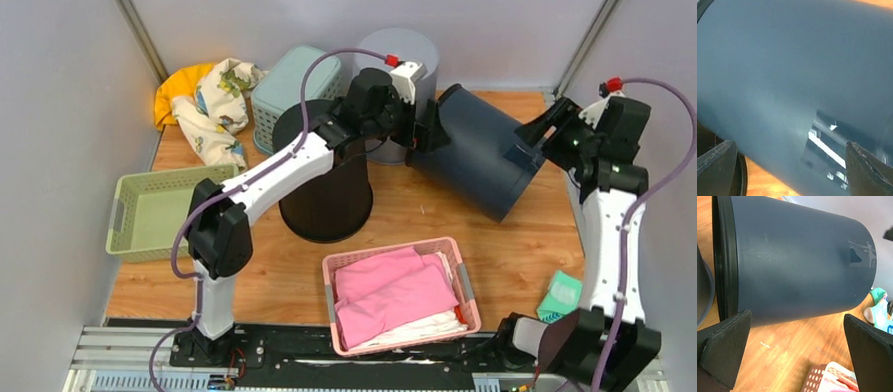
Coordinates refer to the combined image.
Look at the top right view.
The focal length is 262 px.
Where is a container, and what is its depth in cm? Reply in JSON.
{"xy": [816, 88], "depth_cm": 20.8}
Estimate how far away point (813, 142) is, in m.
0.21
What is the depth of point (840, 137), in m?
0.19
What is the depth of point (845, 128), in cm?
19.1
